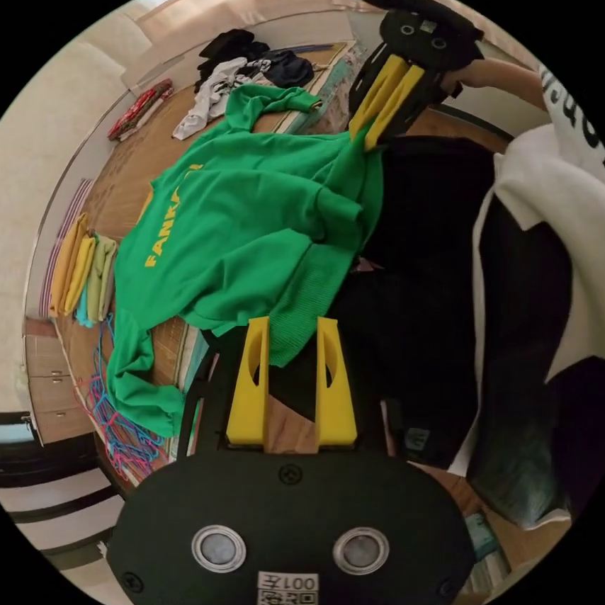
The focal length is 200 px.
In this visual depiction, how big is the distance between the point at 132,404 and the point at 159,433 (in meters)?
0.084

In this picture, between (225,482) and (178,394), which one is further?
(178,394)

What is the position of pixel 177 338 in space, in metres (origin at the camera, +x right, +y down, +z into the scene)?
(-0.245, 0.067, 0.340)

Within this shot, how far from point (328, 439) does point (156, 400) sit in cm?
41.3

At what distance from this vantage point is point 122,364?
0.317 meters

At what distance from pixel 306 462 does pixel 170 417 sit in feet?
1.358

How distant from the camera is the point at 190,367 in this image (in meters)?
0.342

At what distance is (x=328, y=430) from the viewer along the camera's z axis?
6.1cm

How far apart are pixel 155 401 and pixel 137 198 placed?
0.706 m

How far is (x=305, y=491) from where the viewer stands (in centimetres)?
3.8

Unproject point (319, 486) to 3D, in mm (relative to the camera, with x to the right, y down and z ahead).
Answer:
(5, 49, 39)

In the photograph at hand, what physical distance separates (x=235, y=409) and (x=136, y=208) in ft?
2.619

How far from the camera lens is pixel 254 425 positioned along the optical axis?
2.41 inches

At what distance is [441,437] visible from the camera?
0.126 meters

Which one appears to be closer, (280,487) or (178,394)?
(280,487)

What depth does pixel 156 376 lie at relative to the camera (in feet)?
1.150

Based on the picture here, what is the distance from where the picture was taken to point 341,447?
0.057m

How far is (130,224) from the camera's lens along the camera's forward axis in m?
0.496

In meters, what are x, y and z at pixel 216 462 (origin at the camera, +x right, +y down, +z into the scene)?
(-0.025, 0.046, 0.043)

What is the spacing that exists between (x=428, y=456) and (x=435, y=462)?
16 mm
